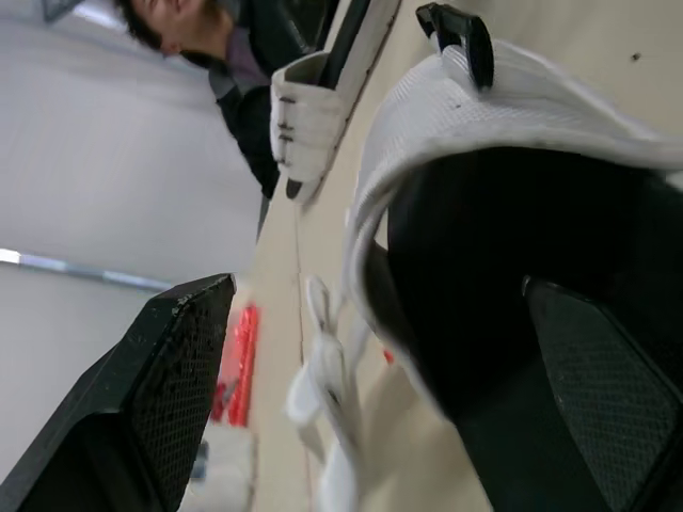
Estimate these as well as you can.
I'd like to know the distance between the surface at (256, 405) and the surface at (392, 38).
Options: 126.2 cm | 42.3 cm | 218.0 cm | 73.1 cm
42.3 cm
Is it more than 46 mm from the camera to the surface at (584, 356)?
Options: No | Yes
Yes
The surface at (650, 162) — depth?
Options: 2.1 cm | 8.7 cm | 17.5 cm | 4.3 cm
8.7 cm
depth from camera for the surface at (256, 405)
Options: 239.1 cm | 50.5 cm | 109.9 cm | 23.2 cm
50.5 cm
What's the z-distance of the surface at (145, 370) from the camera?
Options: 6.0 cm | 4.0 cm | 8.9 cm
6.0 cm
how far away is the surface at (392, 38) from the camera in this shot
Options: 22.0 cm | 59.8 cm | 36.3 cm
36.3 cm
